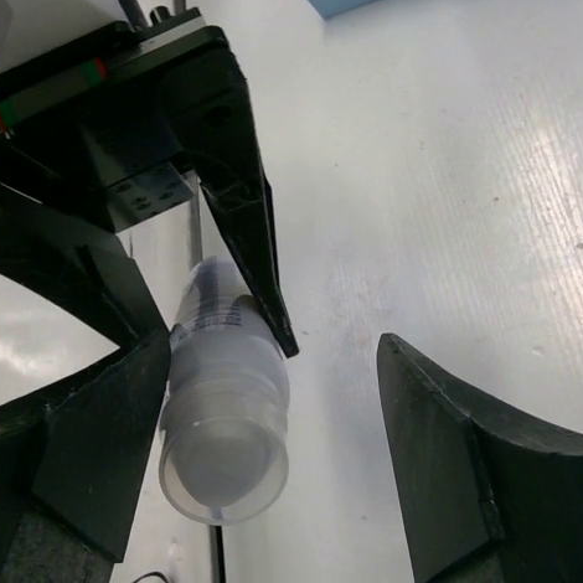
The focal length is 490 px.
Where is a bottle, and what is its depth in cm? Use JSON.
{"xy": [222, 470], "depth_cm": 12.4}
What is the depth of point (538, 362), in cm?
30.5
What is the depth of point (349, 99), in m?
0.434
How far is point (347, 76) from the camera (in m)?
0.441
